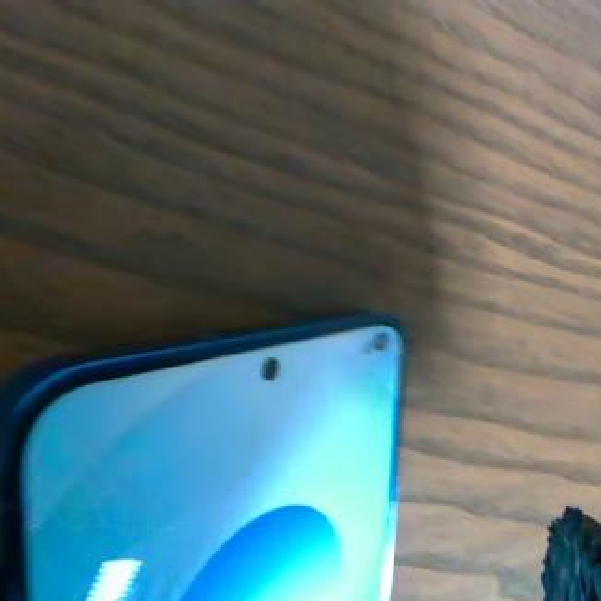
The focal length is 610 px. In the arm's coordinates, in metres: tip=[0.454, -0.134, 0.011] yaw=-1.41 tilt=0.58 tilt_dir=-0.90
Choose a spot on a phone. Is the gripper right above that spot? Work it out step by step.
Phone: pixel (196, 456)
Where the gripper would land: (307, 547)
Error right in the picture: about -0.019 m
Error up in the picture: about 0.020 m
Picture right, in the arm's axes = (cos(yaw), sin(yaw)) = (cos(-1.41), sin(-1.41)) = (0.160, -0.987)
Picture up, in the arm's axes = (-sin(yaw), cos(yaw)) = (0.987, 0.160)
Move = error right * picture right + error up * picture up = -0.019 * (0.160, -0.987) + 0.020 * (0.987, 0.160) = (0.017, 0.022) m
New position = tip + move = (0.454, -0.134) + (0.017, 0.022) = (0.471, -0.112) m
Length of the move = sqrt(0.017^2 + 0.022^2) = 0.028 m
Lined up (within 0.02 m)? 0.028 >= 0.02, so no
